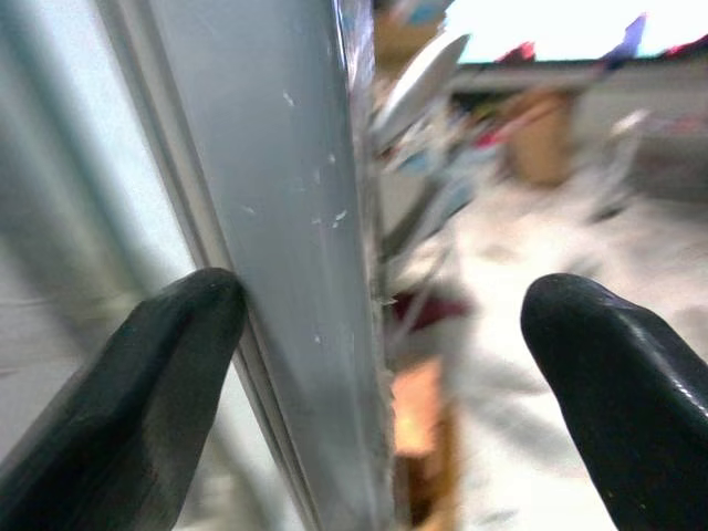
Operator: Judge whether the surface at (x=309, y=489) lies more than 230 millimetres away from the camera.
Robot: no
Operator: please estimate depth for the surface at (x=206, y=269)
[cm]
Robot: 9.2 centimetres
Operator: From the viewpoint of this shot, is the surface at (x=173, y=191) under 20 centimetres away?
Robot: yes
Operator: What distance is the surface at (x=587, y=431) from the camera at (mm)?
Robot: 80 millimetres
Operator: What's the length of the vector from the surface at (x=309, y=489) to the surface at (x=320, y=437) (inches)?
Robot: 1.3 inches
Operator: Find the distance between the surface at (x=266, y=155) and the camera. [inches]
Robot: 3.1 inches
